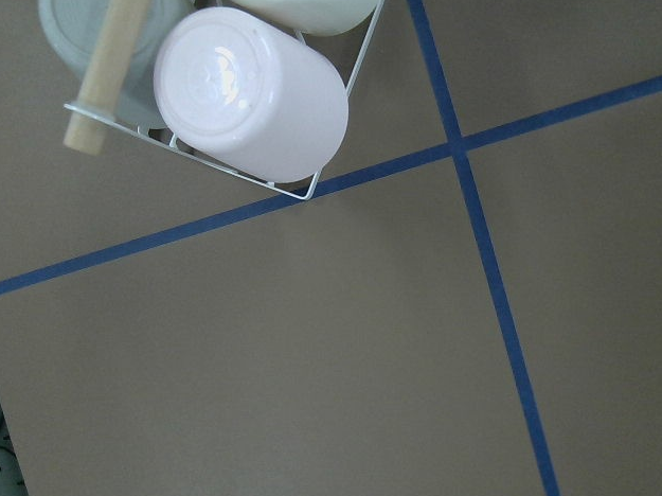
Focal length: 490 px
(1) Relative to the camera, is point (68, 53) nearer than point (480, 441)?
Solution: yes
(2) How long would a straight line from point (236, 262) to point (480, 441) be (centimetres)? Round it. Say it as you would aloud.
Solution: twenty-two centimetres
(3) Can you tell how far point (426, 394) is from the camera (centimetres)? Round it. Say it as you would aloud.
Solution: thirty-five centimetres
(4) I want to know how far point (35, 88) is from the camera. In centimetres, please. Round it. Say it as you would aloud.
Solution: thirty-eight centimetres
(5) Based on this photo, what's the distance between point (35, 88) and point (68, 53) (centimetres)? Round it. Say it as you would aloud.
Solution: twenty-one centimetres
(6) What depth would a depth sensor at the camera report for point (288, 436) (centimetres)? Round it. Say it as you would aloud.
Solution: thirty-seven centimetres
